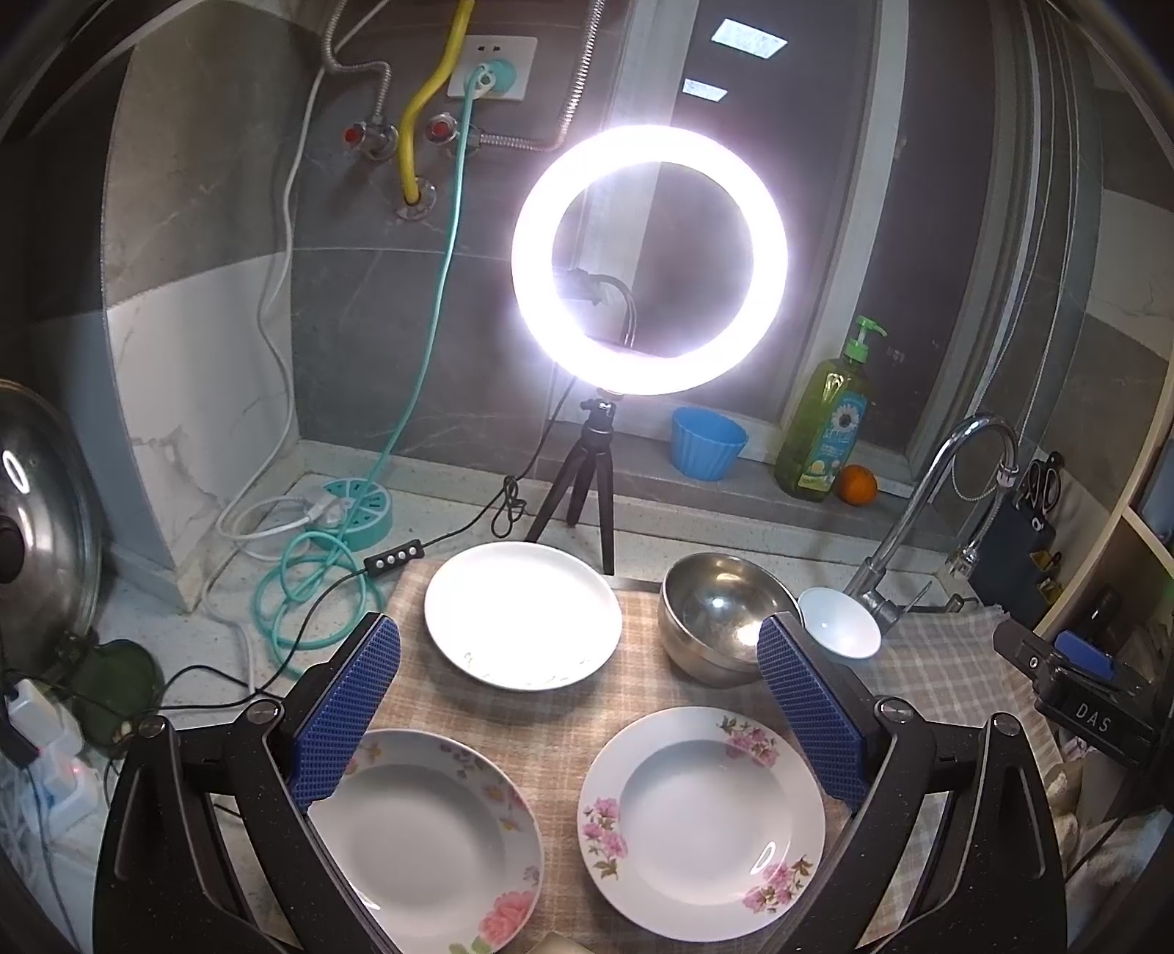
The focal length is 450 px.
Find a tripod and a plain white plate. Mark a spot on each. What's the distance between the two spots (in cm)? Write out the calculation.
Tripod: pixel (597, 425), depth ≈ 45.6 cm
Plain white plate: pixel (523, 613), depth ≈ 42.5 cm
Offset in the image plane ≈ 20.0 cm
Depth offset = 45.6 - 42.5 = 3.1 cm
Total distance = sqrt(offset in the image plane^2 + depth offset^2) = sqrt(20.0^2 + 3.1^2) = 20.2 cm
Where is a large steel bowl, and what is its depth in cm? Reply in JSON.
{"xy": [723, 621], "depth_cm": 42.5}
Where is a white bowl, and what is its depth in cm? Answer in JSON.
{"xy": [839, 622], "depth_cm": 42.3}
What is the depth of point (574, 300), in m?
0.38
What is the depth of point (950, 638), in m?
0.48
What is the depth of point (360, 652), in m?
0.09
